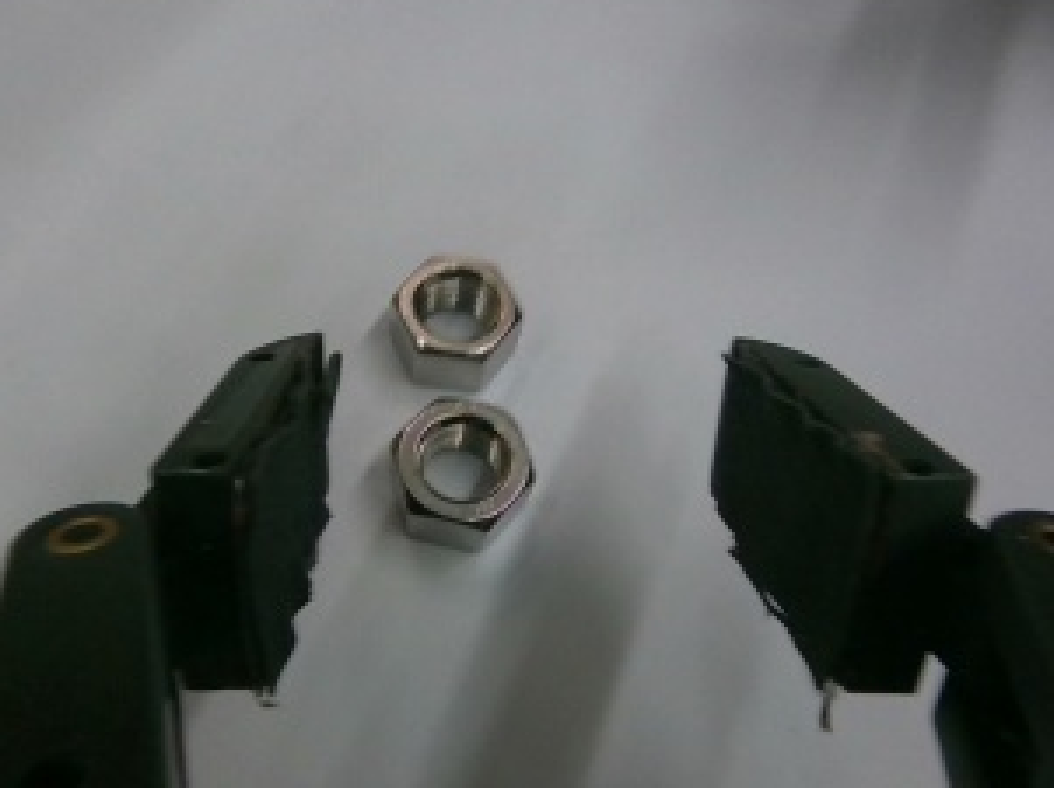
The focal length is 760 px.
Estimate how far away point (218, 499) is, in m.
0.068
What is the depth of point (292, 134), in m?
0.165
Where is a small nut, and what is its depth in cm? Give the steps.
Position in the image: (467, 429)
Edge pixels: (463, 401), (463, 548)
Apparent size = 548 - 401 = 147 px
Physical size ≈ 2.3 cm
Distance = focal length × physical size / apparent size = 760 × 2.3 / 147 = 11.9 cm
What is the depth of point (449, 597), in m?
0.120
